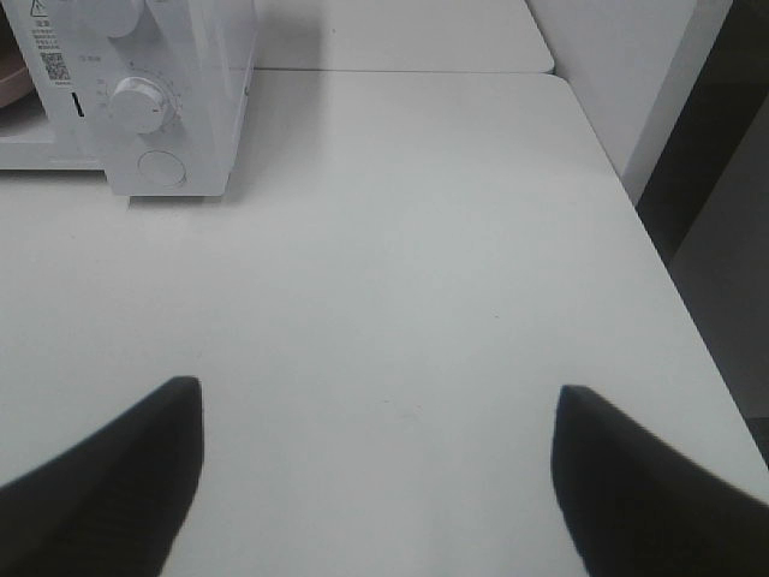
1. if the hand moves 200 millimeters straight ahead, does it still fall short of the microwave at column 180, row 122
Yes
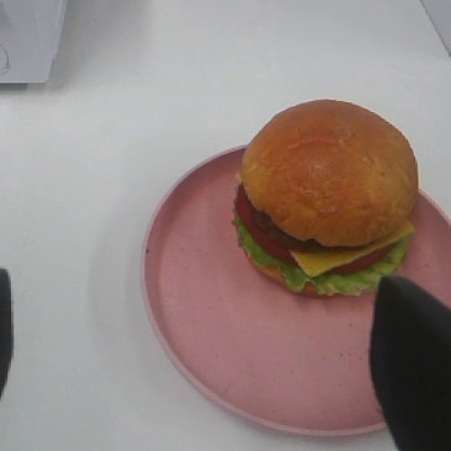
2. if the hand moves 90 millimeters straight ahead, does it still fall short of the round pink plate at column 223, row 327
Yes
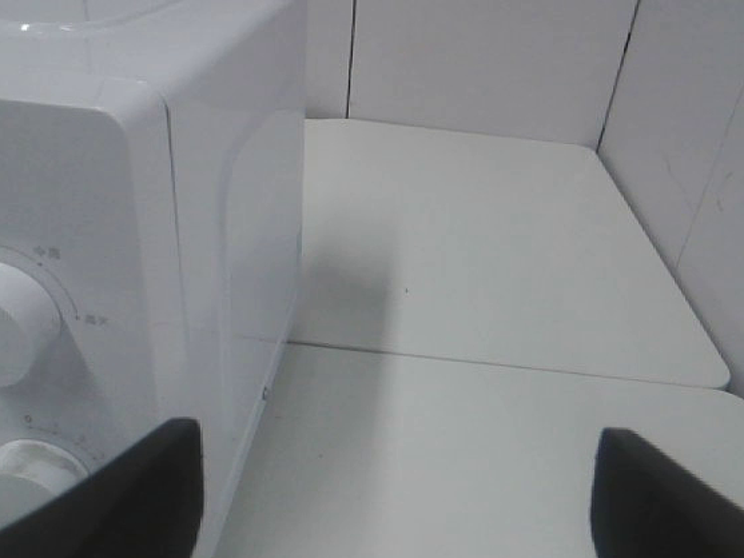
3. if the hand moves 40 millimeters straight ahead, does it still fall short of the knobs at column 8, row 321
Yes
